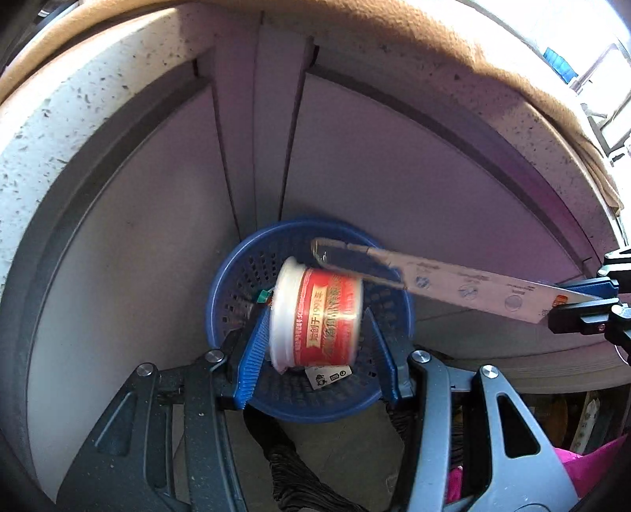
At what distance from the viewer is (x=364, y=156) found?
205mm

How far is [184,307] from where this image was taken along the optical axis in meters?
0.261

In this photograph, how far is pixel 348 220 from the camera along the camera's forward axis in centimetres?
30.7

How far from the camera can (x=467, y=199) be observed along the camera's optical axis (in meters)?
0.184

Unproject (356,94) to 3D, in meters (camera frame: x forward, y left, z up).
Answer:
(0.154, -0.030, 0.116)

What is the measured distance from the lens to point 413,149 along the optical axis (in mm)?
174

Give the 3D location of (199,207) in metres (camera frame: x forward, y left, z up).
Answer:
(0.207, 0.110, 0.040)

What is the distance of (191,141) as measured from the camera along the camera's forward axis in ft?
0.478

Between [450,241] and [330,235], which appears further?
[330,235]

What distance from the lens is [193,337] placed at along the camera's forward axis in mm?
329

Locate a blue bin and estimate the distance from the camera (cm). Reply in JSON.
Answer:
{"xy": [224, 299], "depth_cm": 28.4}

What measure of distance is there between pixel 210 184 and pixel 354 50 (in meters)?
0.167

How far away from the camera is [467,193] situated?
0.180 metres

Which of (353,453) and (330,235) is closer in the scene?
(330,235)

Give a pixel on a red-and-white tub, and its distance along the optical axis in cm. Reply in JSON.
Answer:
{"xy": [315, 317], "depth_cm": 10.4}

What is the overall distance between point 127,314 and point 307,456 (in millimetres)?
832

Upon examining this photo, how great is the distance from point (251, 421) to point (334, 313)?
0.799m

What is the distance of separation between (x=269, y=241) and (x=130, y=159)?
218 mm

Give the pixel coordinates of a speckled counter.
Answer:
[79,90]

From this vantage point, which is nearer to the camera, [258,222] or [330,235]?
[330,235]
